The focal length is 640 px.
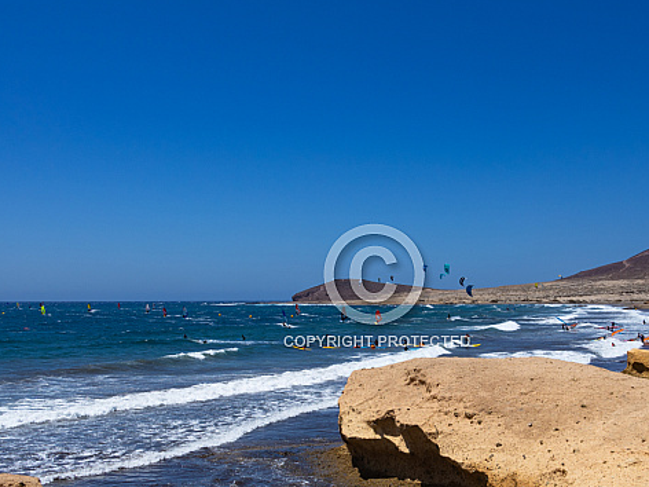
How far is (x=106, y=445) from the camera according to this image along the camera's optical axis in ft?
52.9

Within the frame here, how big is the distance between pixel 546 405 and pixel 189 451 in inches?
334

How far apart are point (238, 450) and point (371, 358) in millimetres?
22334

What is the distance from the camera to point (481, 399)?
12.0m

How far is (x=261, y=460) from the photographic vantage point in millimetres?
14224

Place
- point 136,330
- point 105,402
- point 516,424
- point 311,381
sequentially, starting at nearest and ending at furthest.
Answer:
point 516,424, point 105,402, point 311,381, point 136,330

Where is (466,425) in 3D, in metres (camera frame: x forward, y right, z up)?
(11.26, 2.61, -3.35)

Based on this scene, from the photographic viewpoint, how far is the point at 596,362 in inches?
1169

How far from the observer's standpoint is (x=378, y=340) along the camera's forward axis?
5319cm

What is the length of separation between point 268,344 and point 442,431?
129 ft

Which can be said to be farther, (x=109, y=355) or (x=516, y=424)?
(x=109, y=355)

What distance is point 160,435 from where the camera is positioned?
17230mm

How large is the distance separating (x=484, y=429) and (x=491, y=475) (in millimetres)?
1376

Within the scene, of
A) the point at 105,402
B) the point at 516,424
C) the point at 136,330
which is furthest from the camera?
the point at 136,330

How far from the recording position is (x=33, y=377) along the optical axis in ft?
99.9

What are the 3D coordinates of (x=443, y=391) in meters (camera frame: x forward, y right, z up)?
(12.65, 2.44, -3.04)

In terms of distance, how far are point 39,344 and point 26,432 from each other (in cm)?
3512

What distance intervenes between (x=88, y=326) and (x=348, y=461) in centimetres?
7448

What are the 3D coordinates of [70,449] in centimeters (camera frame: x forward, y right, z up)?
(1575, -611, -504)

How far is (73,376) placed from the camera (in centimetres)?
3092

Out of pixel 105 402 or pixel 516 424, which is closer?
pixel 516 424

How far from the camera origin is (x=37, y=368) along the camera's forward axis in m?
34.4

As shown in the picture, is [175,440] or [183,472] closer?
[183,472]
